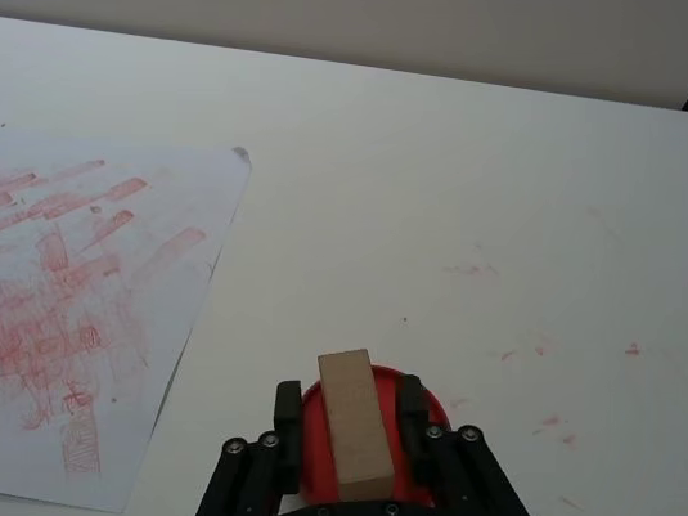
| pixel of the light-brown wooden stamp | 353,425 |
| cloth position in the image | not in view |
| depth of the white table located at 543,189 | 31.0 centimeters |
